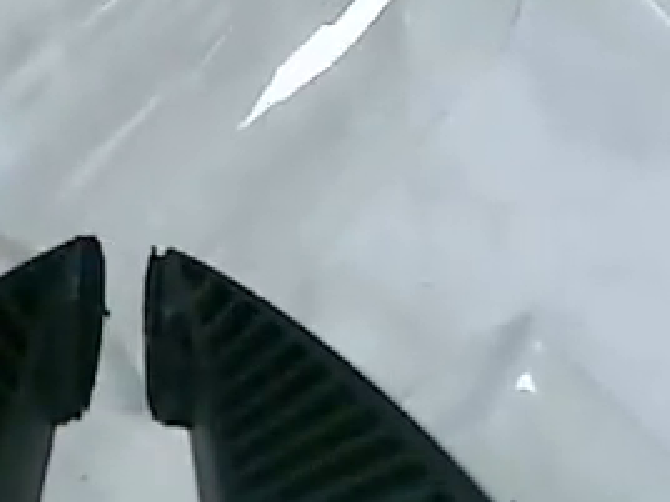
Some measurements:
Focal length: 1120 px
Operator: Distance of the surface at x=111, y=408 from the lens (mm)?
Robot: roughly 173 mm
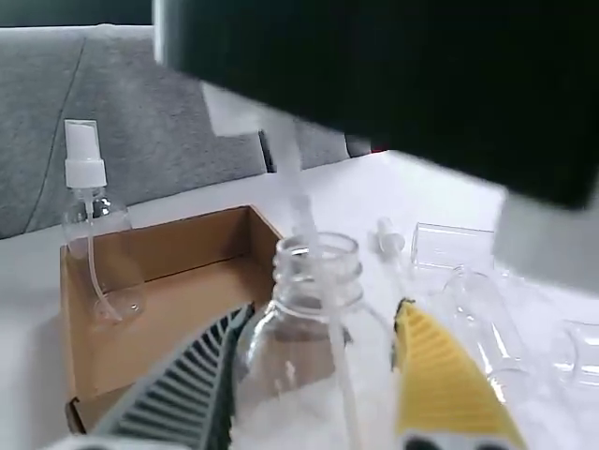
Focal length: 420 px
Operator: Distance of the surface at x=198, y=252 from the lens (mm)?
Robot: roughly 350 mm
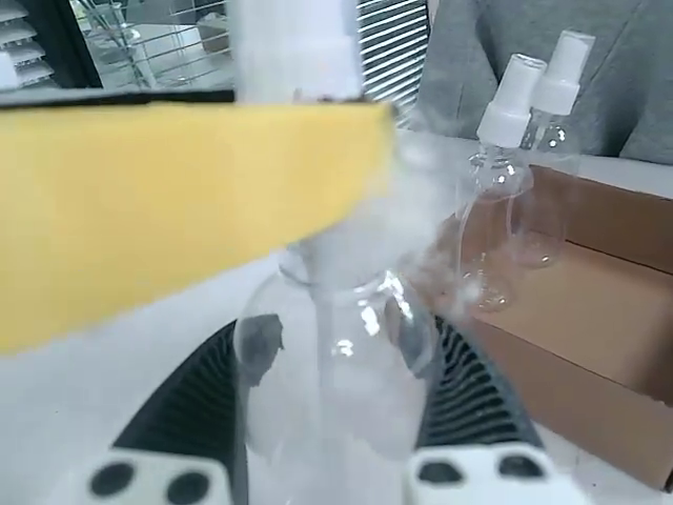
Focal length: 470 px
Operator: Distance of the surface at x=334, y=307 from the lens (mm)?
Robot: roughly 102 mm
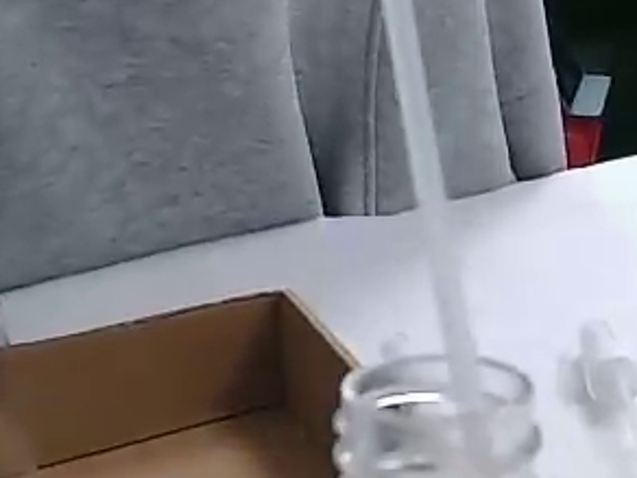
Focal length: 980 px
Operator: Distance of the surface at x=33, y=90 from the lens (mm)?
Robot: roughly 486 mm
